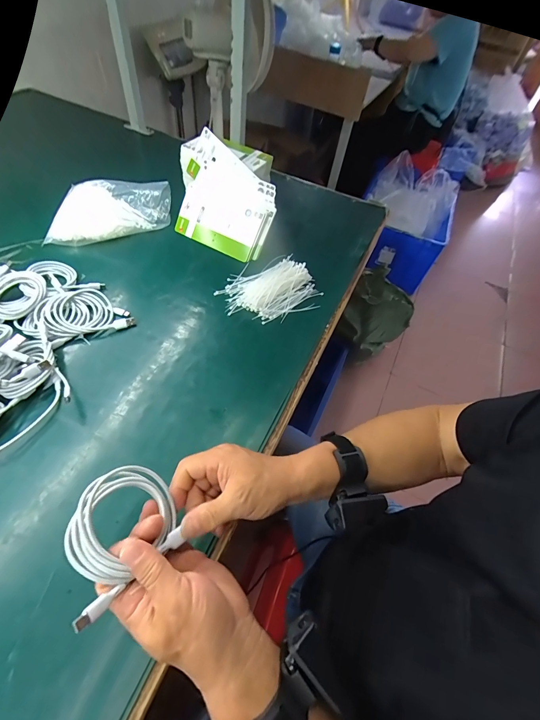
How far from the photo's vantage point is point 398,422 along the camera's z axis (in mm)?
392

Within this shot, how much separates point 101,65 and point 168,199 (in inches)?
32.54

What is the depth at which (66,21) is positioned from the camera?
3.246 ft

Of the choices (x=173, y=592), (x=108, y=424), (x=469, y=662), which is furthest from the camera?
(x=108, y=424)

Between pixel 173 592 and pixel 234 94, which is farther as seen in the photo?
pixel 234 94

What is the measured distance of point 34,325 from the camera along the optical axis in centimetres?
48.1

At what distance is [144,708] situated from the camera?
283 millimetres

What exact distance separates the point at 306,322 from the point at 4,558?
1.681 feet

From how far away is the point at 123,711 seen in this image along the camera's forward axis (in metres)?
0.280

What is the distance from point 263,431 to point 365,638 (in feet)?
0.783

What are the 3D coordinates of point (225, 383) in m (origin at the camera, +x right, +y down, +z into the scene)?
(-0.069, 0.036, 0.483)

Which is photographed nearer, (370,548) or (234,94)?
(370,548)

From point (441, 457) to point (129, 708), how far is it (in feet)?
1.305

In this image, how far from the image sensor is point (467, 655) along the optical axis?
0.645 feet

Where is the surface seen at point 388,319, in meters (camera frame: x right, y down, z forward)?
(0.426, -0.146, 1.133)

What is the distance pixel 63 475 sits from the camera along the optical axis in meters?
0.384

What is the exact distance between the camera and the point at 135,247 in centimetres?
63.5

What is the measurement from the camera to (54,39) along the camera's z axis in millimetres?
1042

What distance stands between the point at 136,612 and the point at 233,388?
28.6cm

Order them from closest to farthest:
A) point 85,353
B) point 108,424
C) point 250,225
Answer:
point 108,424 < point 85,353 < point 250,225

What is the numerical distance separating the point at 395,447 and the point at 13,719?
0.429 meters

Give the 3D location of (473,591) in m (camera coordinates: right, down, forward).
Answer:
(0.138, 0.157, 0.214)

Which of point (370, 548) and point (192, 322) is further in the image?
point (192, 322)
